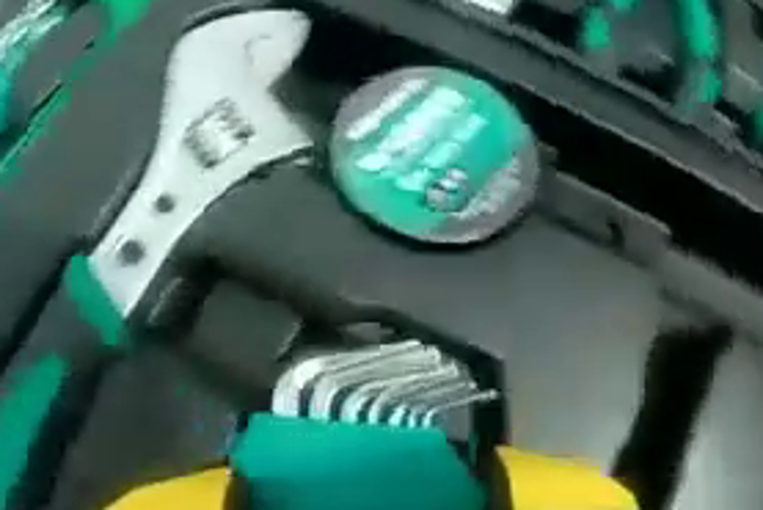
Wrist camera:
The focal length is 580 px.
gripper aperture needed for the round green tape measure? Just about 2.2 inches.
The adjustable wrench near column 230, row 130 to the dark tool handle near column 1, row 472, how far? About 4.3 inches.
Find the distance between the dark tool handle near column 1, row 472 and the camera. Roughly 4.5 inches from the viewpoint.
